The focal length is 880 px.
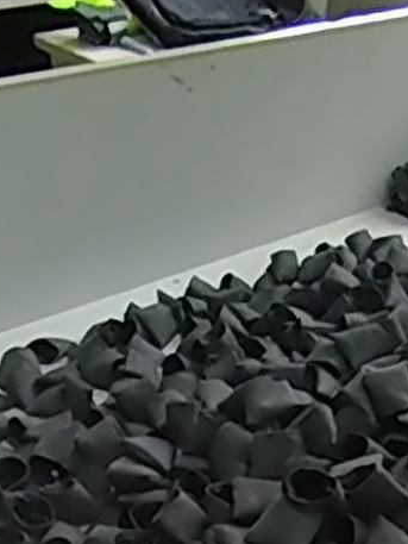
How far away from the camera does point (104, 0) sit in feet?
6.769

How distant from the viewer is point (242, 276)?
1.024 metres

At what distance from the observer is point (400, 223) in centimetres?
112.3

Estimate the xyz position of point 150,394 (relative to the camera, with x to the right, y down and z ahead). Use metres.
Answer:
(-0.047, 0.107, 0.775)

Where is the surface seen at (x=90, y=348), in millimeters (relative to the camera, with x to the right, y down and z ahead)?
(-112, 77, 898)

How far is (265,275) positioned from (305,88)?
282 millimetres

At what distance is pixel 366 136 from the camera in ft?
3.816

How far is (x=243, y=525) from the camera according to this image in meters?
0.585

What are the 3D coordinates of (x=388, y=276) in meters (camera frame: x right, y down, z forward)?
(0.185, 0.004, 0.882)

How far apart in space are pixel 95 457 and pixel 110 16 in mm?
1537

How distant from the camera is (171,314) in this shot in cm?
92.1

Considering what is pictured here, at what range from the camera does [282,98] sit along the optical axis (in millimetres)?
1151

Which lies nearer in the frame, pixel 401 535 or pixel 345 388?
pixel 401 535

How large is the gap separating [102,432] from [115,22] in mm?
1511

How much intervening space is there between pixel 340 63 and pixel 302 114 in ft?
0.256

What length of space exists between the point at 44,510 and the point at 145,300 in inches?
13.38

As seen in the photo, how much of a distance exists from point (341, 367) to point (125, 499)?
204mm

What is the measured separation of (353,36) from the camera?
1144mm

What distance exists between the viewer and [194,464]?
685mm
